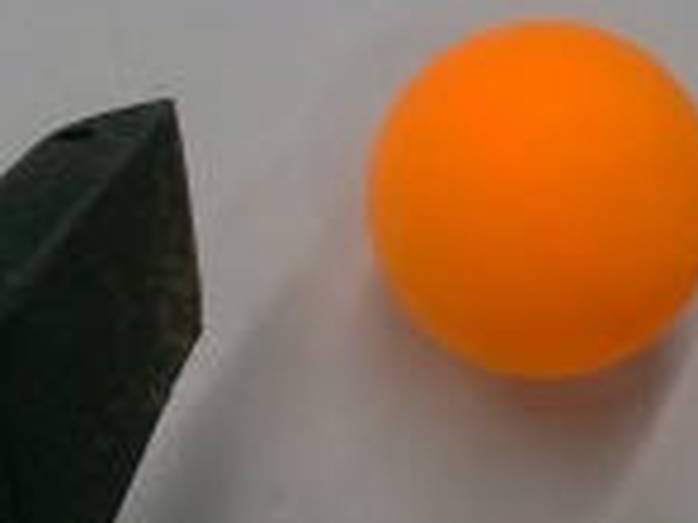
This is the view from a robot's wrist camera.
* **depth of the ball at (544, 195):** 96 millimeters
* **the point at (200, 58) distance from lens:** 146 millimeters
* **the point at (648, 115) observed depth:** 100 millimeters
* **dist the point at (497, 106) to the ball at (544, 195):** 10 millimeters
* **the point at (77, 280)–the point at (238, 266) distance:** 49 millimeters
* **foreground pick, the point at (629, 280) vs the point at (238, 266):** the point at (629, 280)
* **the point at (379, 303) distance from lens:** 131 millimeters
